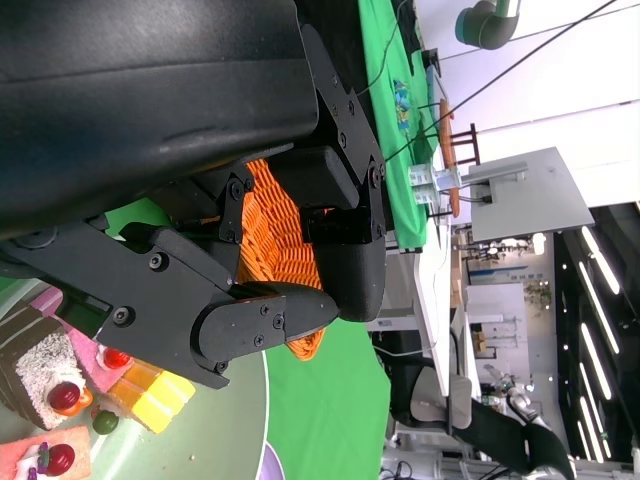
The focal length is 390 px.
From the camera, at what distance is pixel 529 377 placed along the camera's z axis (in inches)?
191.72

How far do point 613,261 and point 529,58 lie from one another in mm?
3588

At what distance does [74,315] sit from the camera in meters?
0.079

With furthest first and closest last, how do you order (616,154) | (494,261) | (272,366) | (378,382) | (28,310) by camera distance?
(494,261)
(616,154)
(378,382)
(272,366)
(28,310)

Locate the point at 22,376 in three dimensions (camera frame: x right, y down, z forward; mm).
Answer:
(-140, 62, 177)

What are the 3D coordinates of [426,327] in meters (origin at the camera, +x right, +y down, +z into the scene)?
(0.314, 0.271, 1.230)

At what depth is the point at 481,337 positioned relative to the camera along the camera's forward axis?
16.082 feet

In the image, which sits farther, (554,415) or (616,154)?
(554,415)

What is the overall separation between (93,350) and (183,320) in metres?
0.166

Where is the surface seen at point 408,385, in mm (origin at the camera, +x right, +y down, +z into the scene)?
(374, 657, 1778)

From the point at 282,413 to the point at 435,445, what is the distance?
2424 millimetres

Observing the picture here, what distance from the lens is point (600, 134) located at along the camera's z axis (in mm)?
1809

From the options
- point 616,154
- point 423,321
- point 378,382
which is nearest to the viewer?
point 378,382

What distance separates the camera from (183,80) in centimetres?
6.5

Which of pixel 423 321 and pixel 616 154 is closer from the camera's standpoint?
pixel 423 321

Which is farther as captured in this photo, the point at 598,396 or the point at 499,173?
the point at 598,396

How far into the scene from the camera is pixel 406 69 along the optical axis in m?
1.089

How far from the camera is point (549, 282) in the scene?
443.6 centimetres

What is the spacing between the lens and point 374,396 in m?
0.757

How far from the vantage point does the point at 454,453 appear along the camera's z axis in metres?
2.421

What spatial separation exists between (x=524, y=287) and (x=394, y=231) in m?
4.127

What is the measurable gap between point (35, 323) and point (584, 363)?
18.812 feet

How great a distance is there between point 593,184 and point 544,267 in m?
2.701
